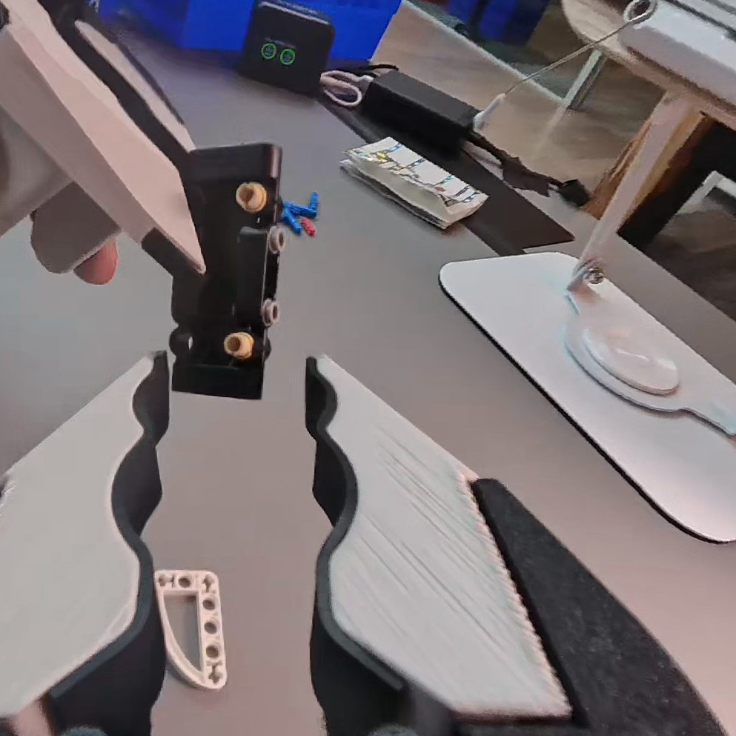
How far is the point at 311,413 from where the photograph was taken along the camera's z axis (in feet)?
0.408

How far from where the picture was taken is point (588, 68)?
13.027ft

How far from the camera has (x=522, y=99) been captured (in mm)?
3933

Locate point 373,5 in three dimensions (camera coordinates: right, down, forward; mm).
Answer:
(-8, -379, 682)

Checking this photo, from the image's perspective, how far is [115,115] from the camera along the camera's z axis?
12.7cm

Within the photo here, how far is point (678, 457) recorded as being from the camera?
375 mm

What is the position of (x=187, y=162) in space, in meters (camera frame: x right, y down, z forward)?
(-0.043, -0.047, 0.136)

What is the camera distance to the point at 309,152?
49.8cm

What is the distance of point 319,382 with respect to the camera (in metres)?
0.123

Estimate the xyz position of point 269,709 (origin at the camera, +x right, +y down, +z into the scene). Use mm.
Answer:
(-33, 109, 179)

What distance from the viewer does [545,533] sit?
91 millimetres

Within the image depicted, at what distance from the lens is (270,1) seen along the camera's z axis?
1.779 ft
